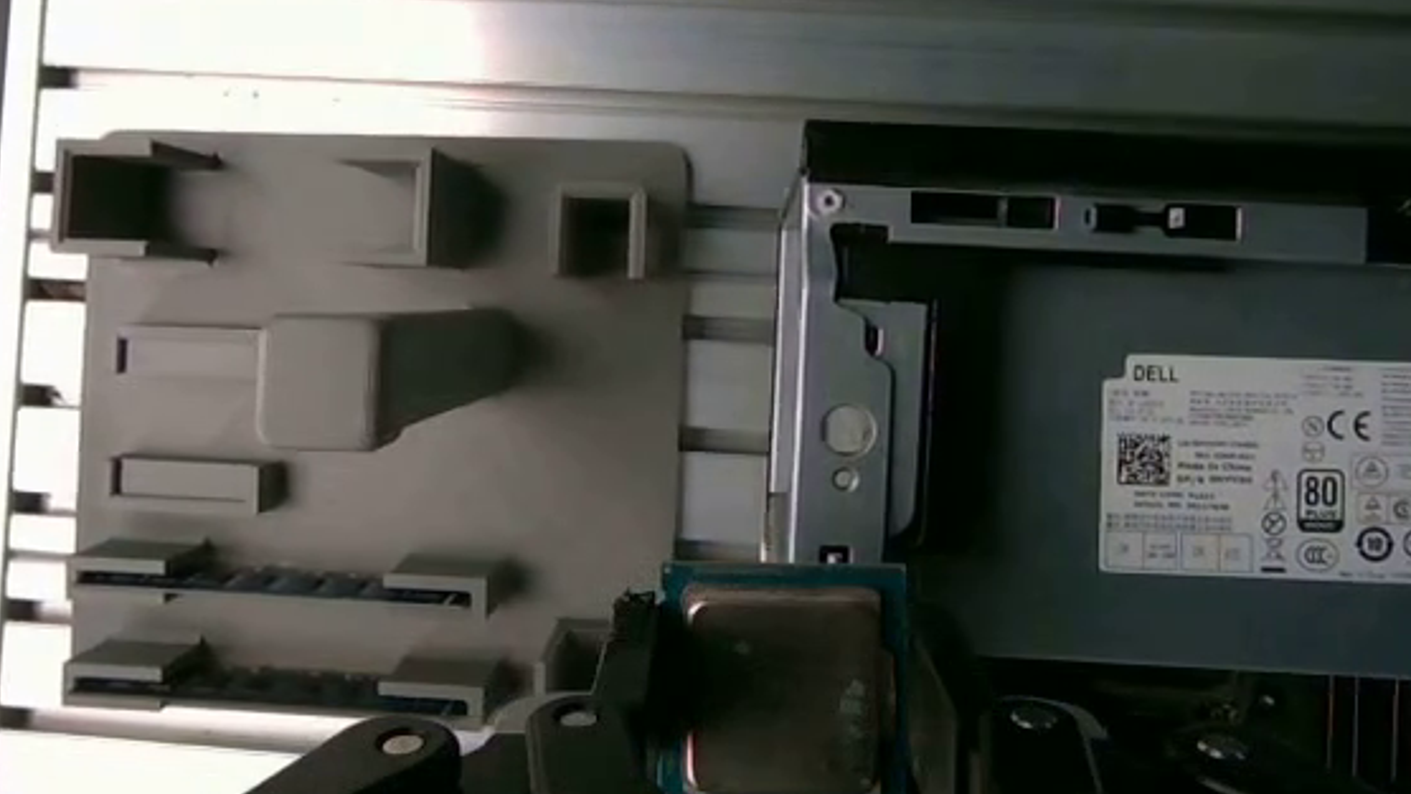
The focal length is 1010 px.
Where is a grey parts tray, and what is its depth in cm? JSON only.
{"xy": [389, 361], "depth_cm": 22.2}
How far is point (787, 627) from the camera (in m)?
0.15
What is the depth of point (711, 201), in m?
0.36
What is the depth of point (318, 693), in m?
0.34
